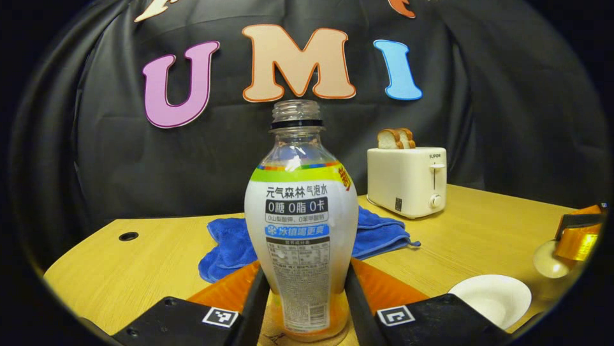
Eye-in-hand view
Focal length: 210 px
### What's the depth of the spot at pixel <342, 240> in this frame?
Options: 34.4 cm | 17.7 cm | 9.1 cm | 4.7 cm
9.1 cm

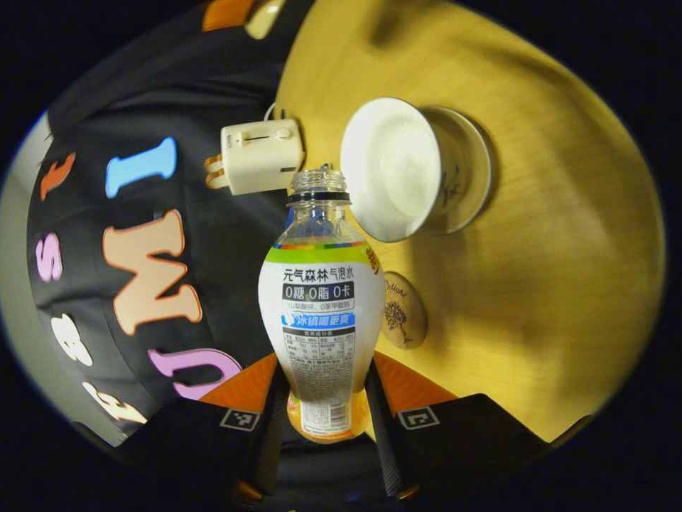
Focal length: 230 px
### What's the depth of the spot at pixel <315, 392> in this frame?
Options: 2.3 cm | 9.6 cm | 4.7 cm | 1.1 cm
9.6 cm

